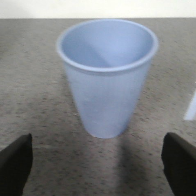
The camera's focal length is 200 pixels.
For my lab report, what is the width of the light blue tapered plastic cup seen at [106, 77] in inches? Format: JSON
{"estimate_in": 2.8}
